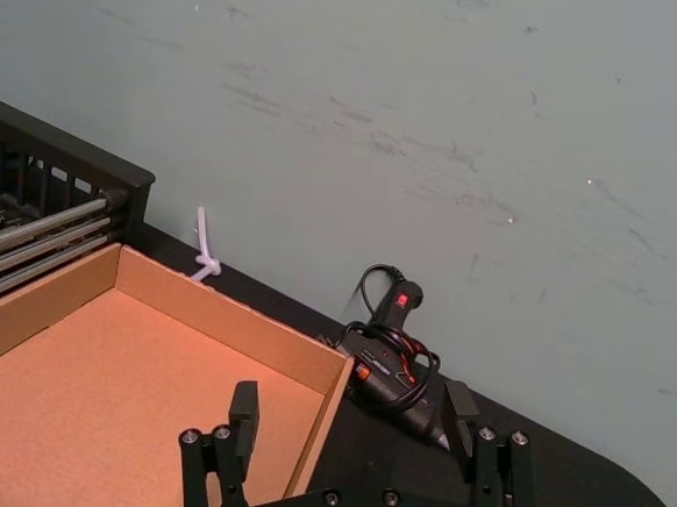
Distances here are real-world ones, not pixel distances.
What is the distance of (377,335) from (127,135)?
31.4 cm

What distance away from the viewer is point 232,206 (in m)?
0.439

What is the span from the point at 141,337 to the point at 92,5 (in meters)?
0.314

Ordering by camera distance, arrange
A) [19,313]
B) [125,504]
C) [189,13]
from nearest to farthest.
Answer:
[125,504], [19,313], [189,13]

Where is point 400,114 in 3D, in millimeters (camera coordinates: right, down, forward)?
(50, -111, 366)

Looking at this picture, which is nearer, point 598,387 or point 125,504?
point 125,504

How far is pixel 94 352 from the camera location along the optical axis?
29.8 cm

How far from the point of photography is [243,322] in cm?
33.8

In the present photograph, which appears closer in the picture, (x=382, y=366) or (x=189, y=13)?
(x=382, y=366)

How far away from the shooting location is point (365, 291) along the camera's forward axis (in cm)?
42.8

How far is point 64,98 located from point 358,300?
35.9 centimetres

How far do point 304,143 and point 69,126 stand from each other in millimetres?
260

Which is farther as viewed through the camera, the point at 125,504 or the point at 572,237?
the point at 572,237

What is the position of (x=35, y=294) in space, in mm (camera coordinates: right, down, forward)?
(-186, 25, 277)

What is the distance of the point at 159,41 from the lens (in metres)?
0.407

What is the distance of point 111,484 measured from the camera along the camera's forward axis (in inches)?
9.03

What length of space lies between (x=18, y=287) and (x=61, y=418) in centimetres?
8.5

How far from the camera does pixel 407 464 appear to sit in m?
0.310

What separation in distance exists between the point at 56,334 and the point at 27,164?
0.504 ft

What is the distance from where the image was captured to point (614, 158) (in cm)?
33.3

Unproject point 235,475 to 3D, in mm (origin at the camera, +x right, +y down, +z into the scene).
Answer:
(-33, 71, 144)

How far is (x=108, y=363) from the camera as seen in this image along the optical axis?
0.294 m

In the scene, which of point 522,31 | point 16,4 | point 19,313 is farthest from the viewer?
point 16,4
